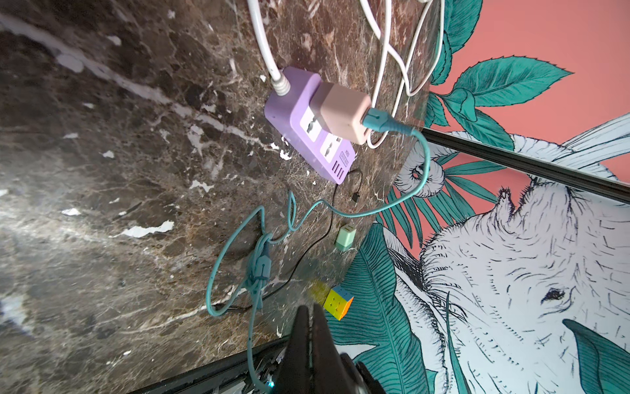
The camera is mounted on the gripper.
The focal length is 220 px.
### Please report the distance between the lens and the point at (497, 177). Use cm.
The point at (497, 177) sits about 72.9 cm away.

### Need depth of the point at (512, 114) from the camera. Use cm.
I'd say 61.4 cm.

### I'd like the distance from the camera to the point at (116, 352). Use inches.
6.7 in.

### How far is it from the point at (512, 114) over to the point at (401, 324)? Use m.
Approximately 0.648 m.

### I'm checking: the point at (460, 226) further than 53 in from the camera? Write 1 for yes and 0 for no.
0

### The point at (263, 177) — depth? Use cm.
Its depth is about 22.6 cm.

